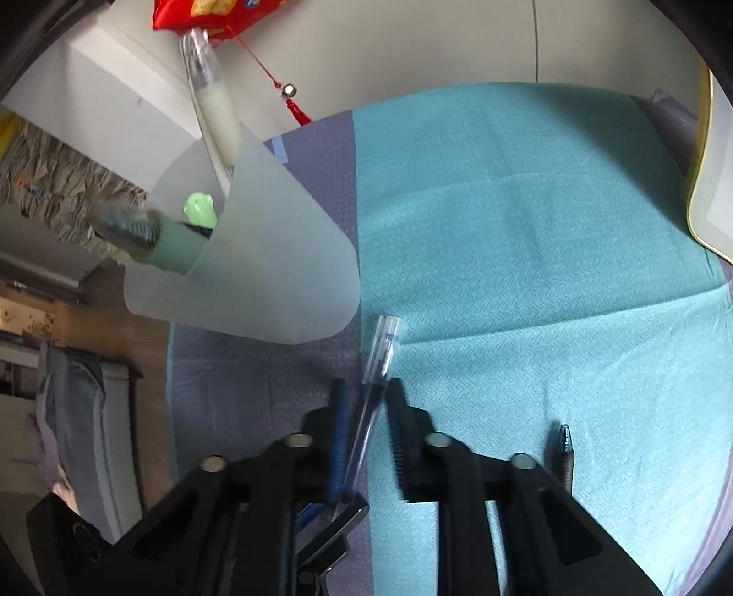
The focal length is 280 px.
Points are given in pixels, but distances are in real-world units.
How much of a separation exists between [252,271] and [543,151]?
6.54 inches

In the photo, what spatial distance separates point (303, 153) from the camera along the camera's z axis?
18.6 centimetres

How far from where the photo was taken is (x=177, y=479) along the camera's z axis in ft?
0.530

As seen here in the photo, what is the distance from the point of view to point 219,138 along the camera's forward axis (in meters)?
0.061

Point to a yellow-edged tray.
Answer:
(709, 183)

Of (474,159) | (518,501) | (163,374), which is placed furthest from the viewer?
(163,374)

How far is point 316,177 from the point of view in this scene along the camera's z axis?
17.3cm

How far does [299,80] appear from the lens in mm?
306

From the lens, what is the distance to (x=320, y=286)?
0.110 m

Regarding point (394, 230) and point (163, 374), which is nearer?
point (394, 230)

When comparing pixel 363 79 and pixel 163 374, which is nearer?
pixel 363 79

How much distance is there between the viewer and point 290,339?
0.128m

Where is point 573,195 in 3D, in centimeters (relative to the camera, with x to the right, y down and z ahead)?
(11.1, -6.2, 11.0)

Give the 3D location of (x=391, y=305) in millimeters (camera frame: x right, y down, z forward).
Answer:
(13, -4, 134)

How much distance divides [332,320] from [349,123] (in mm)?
153

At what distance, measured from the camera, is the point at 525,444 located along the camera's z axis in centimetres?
9.8

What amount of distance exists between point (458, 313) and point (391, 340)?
33 mm

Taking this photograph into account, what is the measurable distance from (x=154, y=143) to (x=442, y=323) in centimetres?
52.8
